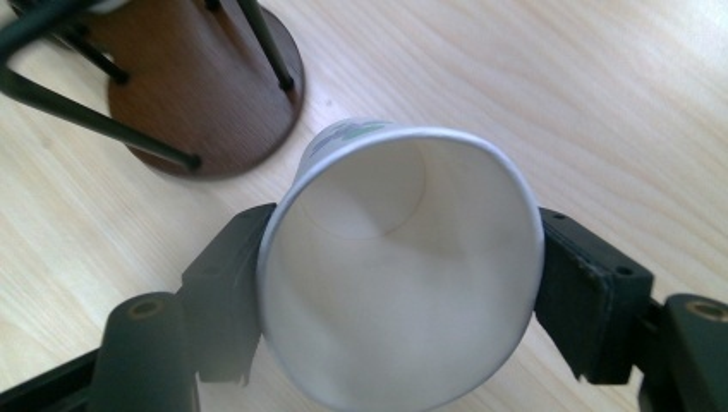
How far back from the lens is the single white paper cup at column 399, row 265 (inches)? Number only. 5.5
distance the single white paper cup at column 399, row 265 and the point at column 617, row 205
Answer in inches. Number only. 5.5
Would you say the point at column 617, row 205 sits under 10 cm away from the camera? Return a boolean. false
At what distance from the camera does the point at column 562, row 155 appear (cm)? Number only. 20.4
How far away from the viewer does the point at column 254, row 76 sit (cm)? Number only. 20.1
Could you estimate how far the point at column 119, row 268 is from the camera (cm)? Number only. 19.8
